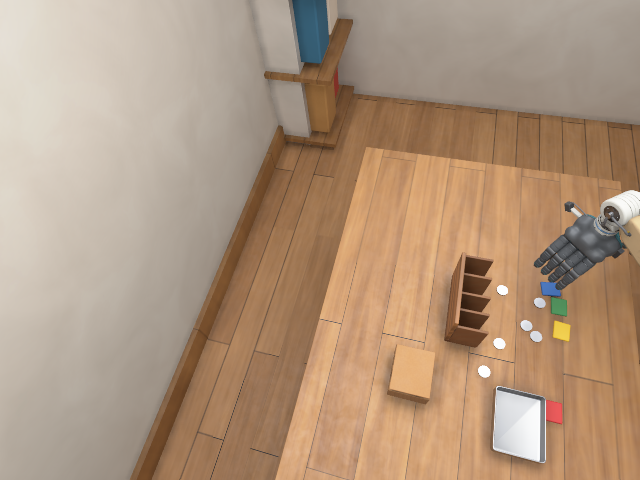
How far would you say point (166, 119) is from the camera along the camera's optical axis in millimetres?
1593

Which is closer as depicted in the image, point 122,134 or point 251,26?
point 122,134

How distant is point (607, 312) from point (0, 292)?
5.855 feet

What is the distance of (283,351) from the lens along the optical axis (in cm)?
217.4

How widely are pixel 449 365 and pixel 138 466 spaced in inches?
56.81

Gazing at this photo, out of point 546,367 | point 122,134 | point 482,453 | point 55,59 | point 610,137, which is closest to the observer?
point 55,59

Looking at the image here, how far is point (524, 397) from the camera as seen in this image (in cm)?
124.9

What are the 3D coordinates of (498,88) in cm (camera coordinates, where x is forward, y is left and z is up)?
(275.1, -118.6, 100.6)

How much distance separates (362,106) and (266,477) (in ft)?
7.925

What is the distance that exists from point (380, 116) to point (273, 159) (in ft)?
2.781

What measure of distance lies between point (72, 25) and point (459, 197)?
4.538ft

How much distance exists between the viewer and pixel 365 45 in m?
2.732

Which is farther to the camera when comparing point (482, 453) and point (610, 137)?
point (610, 137)

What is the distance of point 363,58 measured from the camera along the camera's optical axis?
282.0cm

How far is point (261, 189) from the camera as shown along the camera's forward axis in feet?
8.613

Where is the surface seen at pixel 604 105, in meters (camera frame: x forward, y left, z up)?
(2.659, -1.827, 0.864)

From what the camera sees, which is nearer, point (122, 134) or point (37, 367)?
point (37, 367)

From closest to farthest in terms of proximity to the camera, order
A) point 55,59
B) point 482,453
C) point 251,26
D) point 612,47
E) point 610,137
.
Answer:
point 55,59 < point 482,453 < point 251,26 < point 612,47 < point 610,137

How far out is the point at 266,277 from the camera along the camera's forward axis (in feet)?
7.871

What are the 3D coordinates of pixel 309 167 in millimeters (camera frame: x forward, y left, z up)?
(2781, 71, 487)

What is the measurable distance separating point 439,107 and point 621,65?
3.465 feet

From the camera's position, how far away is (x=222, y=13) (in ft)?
6.065

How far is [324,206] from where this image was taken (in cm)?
261.2
